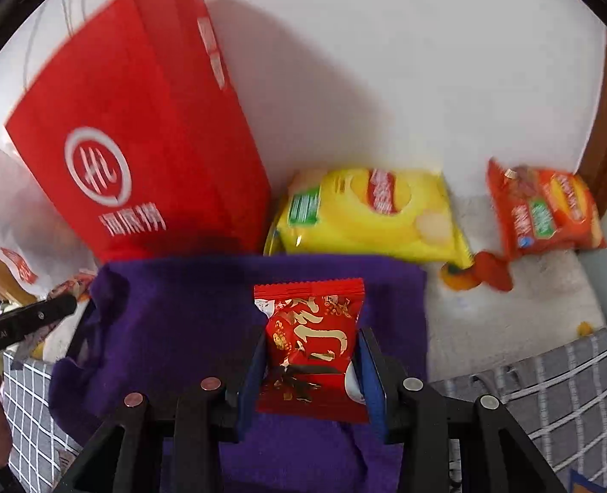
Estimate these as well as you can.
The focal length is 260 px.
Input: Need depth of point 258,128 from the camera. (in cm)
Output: 25.6 centimetres
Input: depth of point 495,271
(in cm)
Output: 20.8 centimetres
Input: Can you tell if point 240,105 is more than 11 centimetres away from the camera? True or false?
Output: True
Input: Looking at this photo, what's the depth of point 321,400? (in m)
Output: 0.096 metres
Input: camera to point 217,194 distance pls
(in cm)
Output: 18.7 centimetres
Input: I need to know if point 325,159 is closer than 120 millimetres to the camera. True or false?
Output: False
